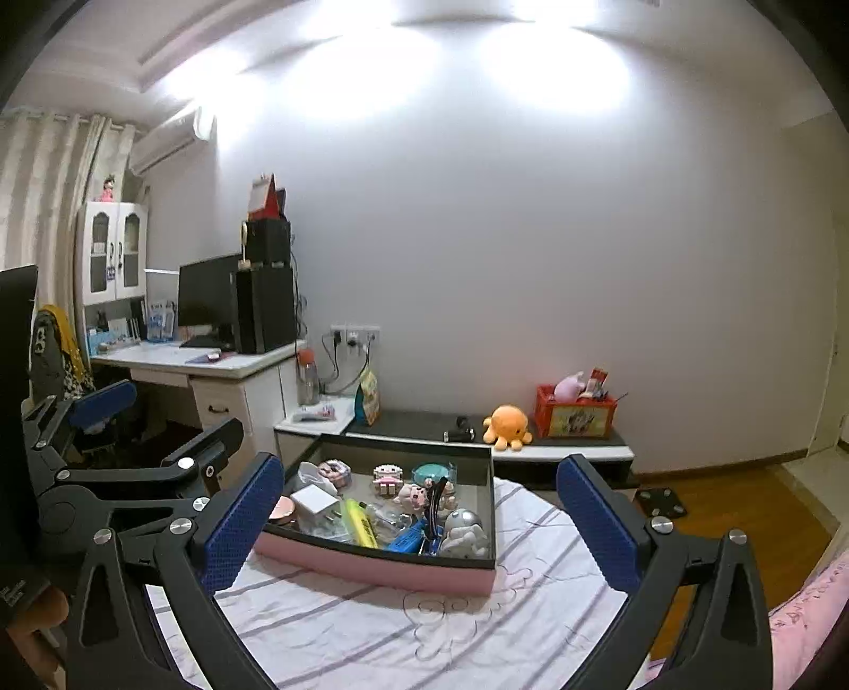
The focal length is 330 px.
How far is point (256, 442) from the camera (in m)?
1.13
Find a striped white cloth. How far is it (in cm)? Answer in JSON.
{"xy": [317, 631], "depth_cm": 22.2}
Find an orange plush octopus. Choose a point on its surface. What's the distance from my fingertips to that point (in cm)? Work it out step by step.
Where the fingertips would meet: at (420, 453), depth: about 12.9 cm
Orange plush octopus: at (508, 422), depth: about 117.8 cm
Forward = object depth - fingertip depth = 117.8 - 12.9 = 104.9 cm
Right of the fingertips: about 33.7 cm
Down from the fingertips: about 18.4 cm
Straight-line distance = sqrt(forward^2 + right^2 + down^2) = sqrt(104.9^2 + 33.7^2 + 18.4^2) = 111.7 cm
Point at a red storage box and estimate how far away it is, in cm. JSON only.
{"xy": [588, 417], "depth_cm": 119.7}
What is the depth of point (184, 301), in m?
1.46
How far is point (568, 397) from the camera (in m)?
1.23
